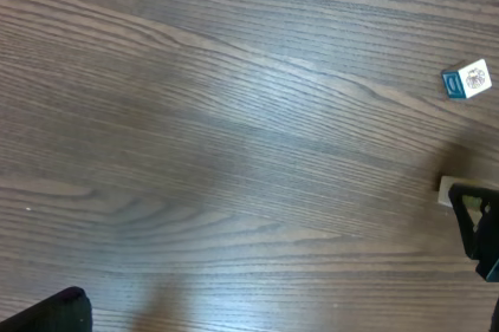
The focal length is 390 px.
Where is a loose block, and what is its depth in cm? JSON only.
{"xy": [466, 80], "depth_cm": 37.6}
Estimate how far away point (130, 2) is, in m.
0.34
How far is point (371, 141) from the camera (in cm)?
40.1
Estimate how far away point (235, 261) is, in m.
0.40
